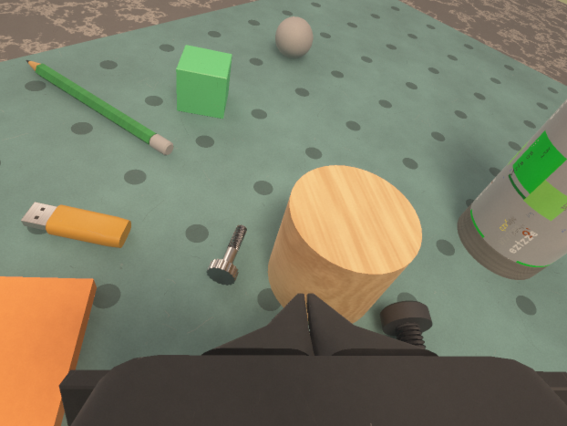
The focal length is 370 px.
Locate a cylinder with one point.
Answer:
(343, 240)

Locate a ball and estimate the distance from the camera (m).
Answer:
[293,37], 0.309 m

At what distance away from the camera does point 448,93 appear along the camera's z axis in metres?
0.354

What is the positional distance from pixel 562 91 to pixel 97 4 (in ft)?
6.081

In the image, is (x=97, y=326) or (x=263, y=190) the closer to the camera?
(x=97, y=326)

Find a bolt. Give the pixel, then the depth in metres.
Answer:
[225,266], 0.169 metres

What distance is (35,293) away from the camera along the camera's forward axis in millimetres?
150

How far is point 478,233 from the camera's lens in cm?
21.8

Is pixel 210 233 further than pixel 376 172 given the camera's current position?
No

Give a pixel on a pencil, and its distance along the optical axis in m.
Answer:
[103,109], 0.229 m

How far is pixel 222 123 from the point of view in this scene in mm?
256

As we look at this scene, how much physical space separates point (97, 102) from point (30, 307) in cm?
13.8

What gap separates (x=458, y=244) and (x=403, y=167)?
0.069m

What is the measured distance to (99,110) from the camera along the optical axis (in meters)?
0.231

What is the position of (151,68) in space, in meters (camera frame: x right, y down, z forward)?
(-0.101, -0.110, 0.280)

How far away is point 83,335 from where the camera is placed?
0.150 metres

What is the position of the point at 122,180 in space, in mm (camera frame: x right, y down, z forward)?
(-91, -19, 207)

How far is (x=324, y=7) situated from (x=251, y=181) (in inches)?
11.92

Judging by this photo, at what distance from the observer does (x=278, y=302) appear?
0.179 m

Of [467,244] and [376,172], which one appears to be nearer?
[467,244]

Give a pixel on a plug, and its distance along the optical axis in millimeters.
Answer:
[78,224], 173 millimeters

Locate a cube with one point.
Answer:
(202, 81)

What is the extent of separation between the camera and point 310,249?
13.9 cm
